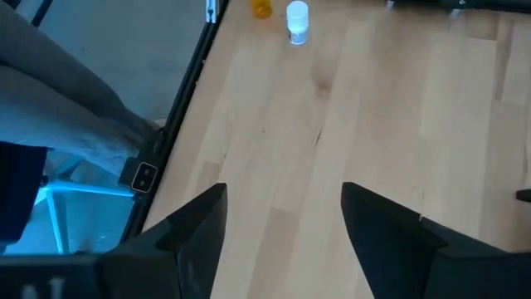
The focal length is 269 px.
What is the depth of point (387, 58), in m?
0.448
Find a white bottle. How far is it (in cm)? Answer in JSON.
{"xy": [296, 21], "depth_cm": 42.5}
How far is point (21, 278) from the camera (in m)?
0.034
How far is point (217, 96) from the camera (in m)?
0.476
